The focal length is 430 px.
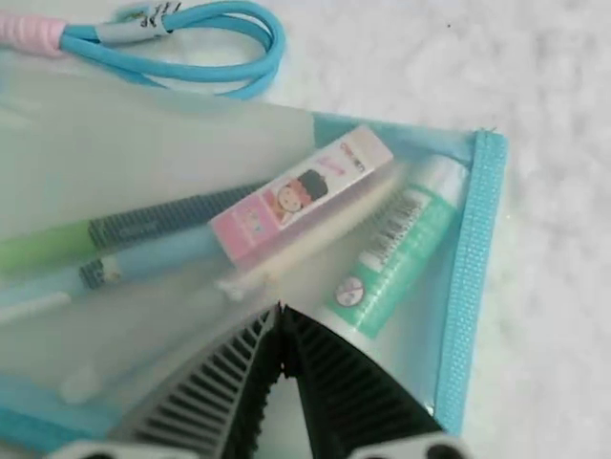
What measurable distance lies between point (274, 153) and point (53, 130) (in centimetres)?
9.8

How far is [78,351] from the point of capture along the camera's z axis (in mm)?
162

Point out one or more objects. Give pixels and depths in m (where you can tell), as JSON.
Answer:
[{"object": "blue pen", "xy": [143, 267], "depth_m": 0.166}, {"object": "green pen", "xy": [44, 250], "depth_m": 0.171}, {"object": "green-and-white tube", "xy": [396, 250], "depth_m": 0.151}, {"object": "clear pouch", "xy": [473, 277]}, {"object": "pink eraser box", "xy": [300, 197], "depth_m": 0.156}]

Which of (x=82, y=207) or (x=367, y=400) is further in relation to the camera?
(x=82, y=207)

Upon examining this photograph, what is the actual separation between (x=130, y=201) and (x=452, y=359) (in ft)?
0.45

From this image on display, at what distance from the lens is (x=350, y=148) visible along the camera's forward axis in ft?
0.53

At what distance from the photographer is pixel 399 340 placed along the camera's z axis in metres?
0.15

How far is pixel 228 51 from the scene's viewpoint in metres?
0.19

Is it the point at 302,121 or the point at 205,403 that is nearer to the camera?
the point at 205,403

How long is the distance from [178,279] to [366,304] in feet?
0.24

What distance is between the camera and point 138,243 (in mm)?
169

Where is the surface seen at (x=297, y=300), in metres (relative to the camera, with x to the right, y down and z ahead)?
(-0.003, 0.025, 0.160)

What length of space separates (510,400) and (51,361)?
167 millimetres

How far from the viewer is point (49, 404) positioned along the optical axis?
0.16 meters

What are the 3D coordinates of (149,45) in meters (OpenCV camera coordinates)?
(-0.071, -0.085, 0.197)

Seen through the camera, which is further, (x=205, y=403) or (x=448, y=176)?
(x=448, y=176)

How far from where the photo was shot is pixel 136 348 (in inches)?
6.31

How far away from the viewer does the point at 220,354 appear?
0.11m
